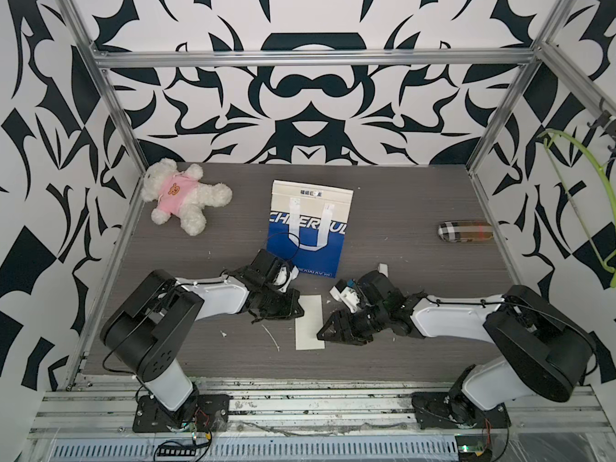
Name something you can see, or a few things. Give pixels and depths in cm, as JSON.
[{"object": "black electronics board", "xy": [167, 450], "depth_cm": 73.6}, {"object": "green clothes hanger", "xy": [606, 263], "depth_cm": 71.2}]
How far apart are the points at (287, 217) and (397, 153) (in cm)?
56.9
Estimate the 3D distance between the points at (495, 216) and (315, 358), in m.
0.772
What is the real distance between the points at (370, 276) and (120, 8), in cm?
87.8
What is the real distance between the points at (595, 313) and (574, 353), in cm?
34.2
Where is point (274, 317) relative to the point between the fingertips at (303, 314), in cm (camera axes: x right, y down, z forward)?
-7.1, -1.4, -6.7
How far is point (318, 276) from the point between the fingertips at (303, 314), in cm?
10.6
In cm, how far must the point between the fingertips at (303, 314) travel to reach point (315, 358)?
10.8
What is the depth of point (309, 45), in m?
0.939
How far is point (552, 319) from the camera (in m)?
0.473
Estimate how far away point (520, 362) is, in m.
0.461
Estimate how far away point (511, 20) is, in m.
0.887
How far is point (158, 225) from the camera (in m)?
1.036
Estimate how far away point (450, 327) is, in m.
0.579
